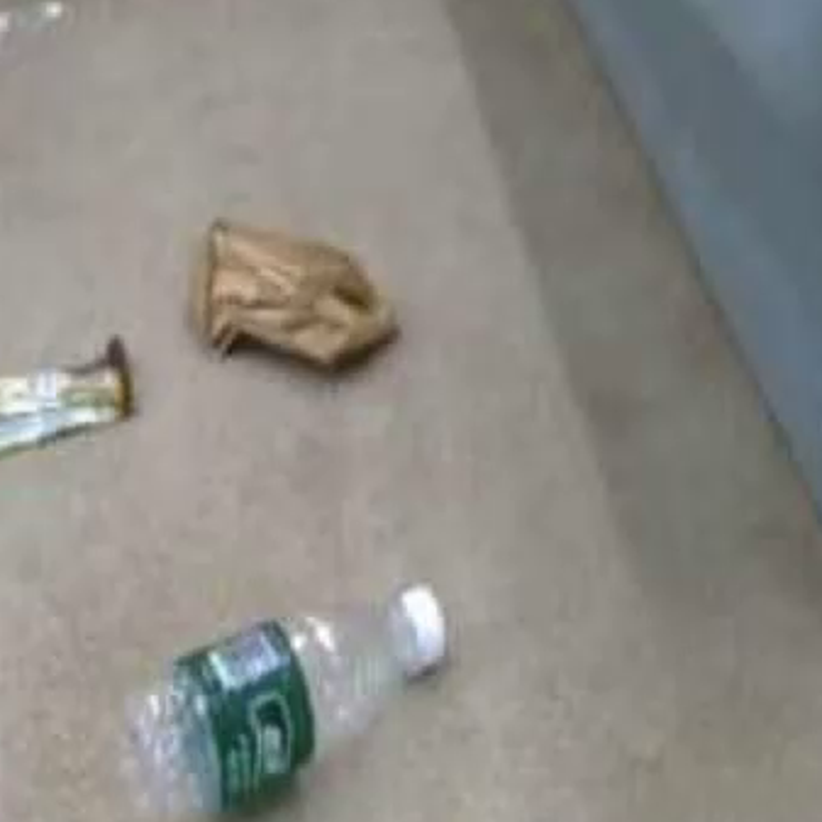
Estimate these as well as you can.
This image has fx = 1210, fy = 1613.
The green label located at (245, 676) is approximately 5.1 centimeters in width.
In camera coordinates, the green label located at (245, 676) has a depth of 59.0 centimeters.
